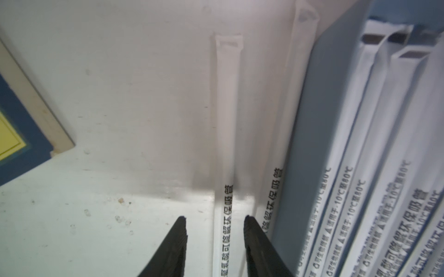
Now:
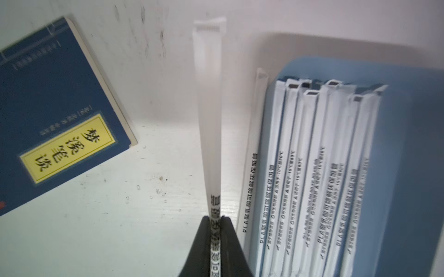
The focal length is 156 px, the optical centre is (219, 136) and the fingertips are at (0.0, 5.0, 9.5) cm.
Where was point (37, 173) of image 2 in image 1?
out of view
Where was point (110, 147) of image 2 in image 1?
[20, 154]
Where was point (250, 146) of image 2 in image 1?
[272, 157]
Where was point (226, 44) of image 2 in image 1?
out of view
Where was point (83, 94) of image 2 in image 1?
out of view
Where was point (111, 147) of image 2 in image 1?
[22, 155]
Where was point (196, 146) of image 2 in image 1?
[176, 152]
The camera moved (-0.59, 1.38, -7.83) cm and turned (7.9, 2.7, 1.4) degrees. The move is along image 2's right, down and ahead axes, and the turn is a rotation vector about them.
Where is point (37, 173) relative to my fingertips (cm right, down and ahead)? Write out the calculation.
Same point in image 1: out of view, so can't triangulate
Depth by eye ≈ 15.9 cm
Right of the camera ≈ -18.7 cm
Down from the camera ≈ 3.5 cm
From the fingertips = (right, down, depth) - fingertips = (-18.7, 3.5, 15.9) - (0.0, 5.0, 9.5) = (-18.7, -1.5, 6.4) cm
Would the fingertips close on that exact spot? no
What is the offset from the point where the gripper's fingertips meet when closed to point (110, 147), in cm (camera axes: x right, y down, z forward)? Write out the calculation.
Same point in image 1: (20, 154)
Lens distortion: small
Corrected for the turn = (20, 154) rotated by (-7.9, -2.7, -1.4) degrees = (-6, 184)
Disparity in x = -6 - 110 = -116 px
Pixels from centre = -6 - 219 = -225 px
Depth = (focal length * move right - pixels from centre * move ahead) / disparity = (156 * (-0.59) - (-225) * (-7.83)) / (-116) = (-92.04 - 1761.75) / (-116) = -1853.79 / (-116) = 16.0 cm
Right of the camera ≈ -11.3 cm
Down from the camera ≈ 1.0 cm
From the fingertips = (right, down, depth) - fingertips = (-11.3, 1.0, 16.0) - (0.0, 5.0, 9.5) = (-11.3, -4.0, 6.5) cm
Would the fingertips close on that exact spot? no
